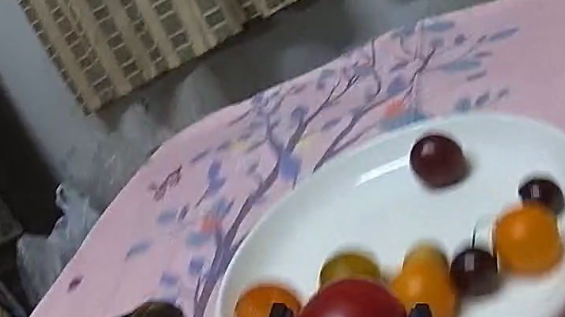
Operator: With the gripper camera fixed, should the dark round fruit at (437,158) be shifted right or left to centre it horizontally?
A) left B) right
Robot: A
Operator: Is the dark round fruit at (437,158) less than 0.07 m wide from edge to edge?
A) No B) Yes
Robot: B
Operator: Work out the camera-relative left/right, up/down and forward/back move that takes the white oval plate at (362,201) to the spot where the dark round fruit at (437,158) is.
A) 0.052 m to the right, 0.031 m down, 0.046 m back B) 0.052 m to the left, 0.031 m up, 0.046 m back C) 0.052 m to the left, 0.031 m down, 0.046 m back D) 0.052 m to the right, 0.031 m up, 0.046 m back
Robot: D
